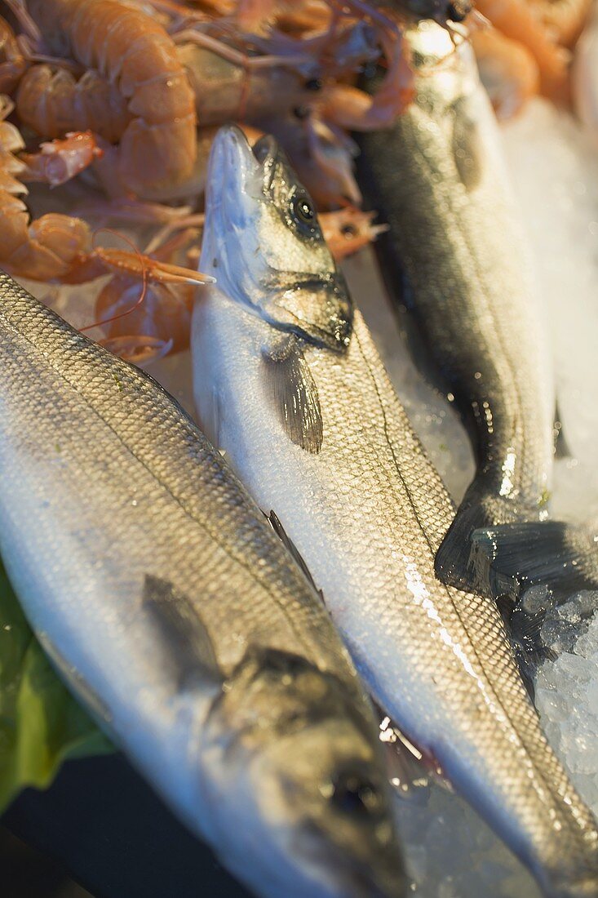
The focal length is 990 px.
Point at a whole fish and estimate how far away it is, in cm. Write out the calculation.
Position in the image: (465, 286)
Endpoints: (420, 30), (524, 556)
Apparent size = √((524 − 420)² + (556 − 30)²) = 536 px
Real size ≈ 25.5 cm
Distance = focal length × real size / apparent size = 990 × 25.5 / 536 = 47.1 cm
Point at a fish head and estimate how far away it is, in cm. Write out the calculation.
Position in the image: (270, 242)
Endpoints: (216, 135), (333, 349)
Apparent size = √((333 − 216)² + (349 − 135)²) = 244 px
Real size ≈ 9.8 cm
Distance = focal length × real size / apparent size = 990 × 9.8 / 244 = 39.8 cm
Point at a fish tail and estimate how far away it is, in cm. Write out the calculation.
Position in the image: (464, 529)
Endpoints: (449, 585), (494, 483)
Apparent size = √((494 − 449)² + (585 − 483)²) = 111 px
Real size ≈ 4.2 cm
Distance = focal length × real size / apparent size = 990 × 4.2 / 111 = 37.5 cm
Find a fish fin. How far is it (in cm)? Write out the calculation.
Position in the image: (294, 393)
Endpoints: (278, 341), (314, 454)
Apparent size = √((314 − 278)² + (454 − 341)²) = 119 px
Real size ≈ 4.5 cm
Distance = focal length × real size / apparent size = 990 × 4.5 / 119 = 37.4 cm
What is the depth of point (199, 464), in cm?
33.2
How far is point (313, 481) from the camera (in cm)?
35.8
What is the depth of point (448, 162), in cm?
48.7
